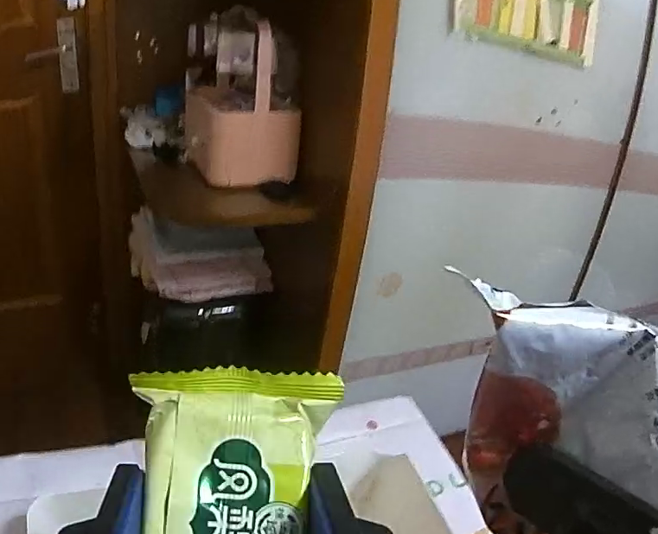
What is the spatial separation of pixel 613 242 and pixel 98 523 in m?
1.547

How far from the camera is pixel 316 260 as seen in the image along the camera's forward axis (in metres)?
1.017

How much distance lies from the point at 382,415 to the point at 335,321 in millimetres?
441

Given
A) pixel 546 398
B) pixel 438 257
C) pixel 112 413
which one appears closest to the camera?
pixel 546 398

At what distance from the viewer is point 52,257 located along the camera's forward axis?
136.0 cm

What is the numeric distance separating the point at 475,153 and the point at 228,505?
979 mm

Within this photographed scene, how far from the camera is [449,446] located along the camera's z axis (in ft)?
4.801

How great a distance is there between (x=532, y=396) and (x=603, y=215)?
137.0 centimetres

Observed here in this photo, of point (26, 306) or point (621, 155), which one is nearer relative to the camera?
point (621, 155)

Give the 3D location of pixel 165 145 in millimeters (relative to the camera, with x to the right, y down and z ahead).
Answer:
(-346, -274, 1111)

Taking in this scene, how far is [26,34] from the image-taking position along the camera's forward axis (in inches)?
41.32

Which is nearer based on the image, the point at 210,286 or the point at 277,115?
the point at 277,115

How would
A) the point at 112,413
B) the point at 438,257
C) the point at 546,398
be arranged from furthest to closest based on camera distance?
the point at 112,413, the point at 438,257, the point at 546,398

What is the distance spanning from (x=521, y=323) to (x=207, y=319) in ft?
3.732

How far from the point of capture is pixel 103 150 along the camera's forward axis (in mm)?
1269

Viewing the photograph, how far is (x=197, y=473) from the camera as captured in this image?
0.105 meters

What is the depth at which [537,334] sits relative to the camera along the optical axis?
104mm

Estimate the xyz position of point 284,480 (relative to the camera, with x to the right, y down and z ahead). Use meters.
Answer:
(-0.009, 0.046, 0.108)

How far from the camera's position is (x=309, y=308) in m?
1.073

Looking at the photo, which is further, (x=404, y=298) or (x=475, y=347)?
(x=475, y=347)

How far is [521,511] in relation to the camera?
0.115m

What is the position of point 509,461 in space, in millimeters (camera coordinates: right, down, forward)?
(46, 45, 120)

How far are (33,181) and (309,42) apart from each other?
829 millimetres
